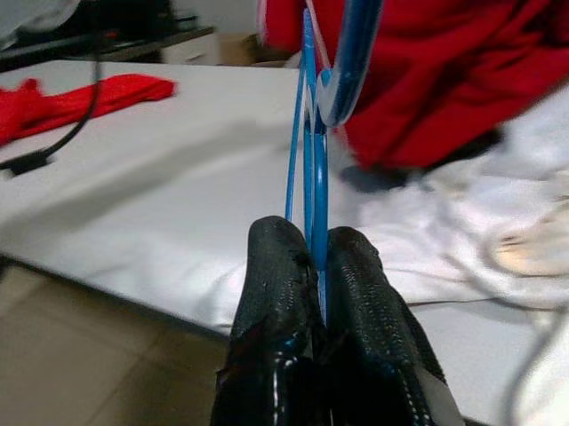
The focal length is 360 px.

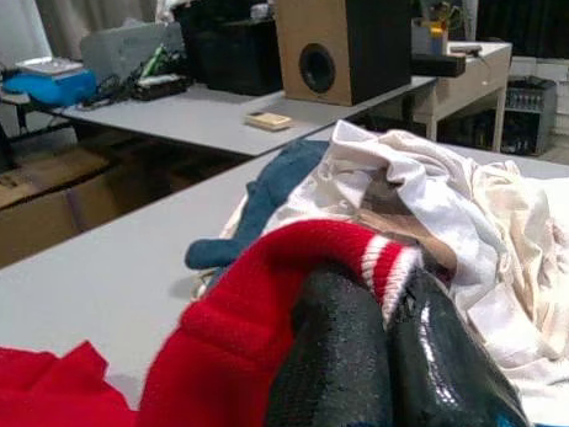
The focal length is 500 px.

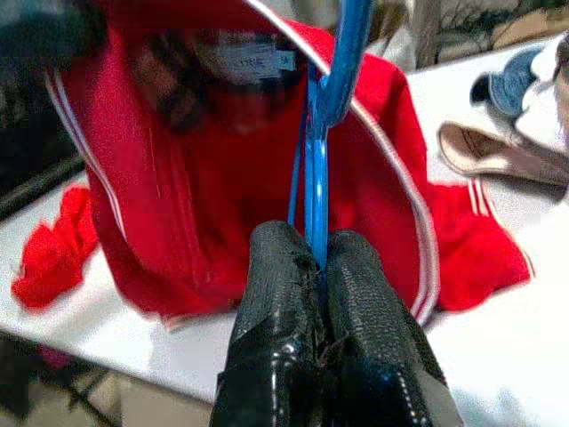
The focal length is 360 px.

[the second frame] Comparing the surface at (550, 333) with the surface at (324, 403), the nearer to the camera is the surface at (324, 403).
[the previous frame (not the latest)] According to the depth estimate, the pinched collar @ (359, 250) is 0.080 metres from the camera.
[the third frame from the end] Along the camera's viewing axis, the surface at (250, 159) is 0.423 metres out.
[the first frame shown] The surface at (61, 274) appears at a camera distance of 0.271 metres.
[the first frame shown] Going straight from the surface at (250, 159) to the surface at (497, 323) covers 0.296 metres.
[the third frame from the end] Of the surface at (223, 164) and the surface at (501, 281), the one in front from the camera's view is the surface at (501, 281).
